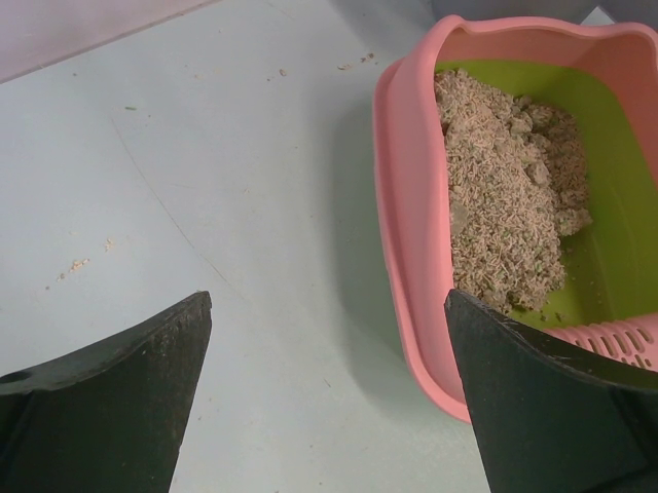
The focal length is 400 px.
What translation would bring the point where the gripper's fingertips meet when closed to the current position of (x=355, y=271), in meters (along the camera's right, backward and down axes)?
(0.025, -0.263, 0.005)

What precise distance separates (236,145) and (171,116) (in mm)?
82

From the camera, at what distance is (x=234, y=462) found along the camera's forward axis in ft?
1.136

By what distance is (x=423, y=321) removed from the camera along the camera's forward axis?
30.7cm

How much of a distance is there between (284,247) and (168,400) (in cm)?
30.6

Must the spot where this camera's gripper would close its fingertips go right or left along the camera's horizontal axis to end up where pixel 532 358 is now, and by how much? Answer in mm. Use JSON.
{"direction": "right", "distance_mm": 45}

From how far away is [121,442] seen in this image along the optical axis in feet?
0.287

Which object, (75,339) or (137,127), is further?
(137,127)

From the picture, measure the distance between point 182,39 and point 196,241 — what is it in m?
0.265

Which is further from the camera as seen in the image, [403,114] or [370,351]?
[370,351]

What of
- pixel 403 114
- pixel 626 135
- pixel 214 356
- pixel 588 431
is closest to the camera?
pixel 588 431

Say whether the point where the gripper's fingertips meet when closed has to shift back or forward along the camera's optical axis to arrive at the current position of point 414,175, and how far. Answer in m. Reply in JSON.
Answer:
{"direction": "forward", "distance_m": 0.173}

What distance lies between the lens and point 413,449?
14.40 inches

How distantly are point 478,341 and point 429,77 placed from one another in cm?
27.0

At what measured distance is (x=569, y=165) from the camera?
457 millimetres

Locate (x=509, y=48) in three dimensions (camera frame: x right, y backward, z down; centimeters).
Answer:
(17.4, -39.1, -19.7)

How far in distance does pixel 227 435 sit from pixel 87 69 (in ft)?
1.410

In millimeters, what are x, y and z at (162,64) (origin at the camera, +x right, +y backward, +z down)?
(-200, -470, -219)

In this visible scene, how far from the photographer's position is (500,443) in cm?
10.2

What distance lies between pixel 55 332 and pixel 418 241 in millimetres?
335

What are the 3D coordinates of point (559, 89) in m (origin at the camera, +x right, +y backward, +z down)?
(0.255, -0.446, -0.179)

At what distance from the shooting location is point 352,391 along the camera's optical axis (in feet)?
1.231

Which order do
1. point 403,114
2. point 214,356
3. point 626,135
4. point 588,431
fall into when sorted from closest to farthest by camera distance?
point 588,431 < point 403,114 < point 214,356 < point 626,135

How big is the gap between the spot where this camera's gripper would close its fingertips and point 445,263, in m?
0.172

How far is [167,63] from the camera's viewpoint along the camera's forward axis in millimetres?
471

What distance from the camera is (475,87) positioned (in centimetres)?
44.2

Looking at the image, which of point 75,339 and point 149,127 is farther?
point 149,127
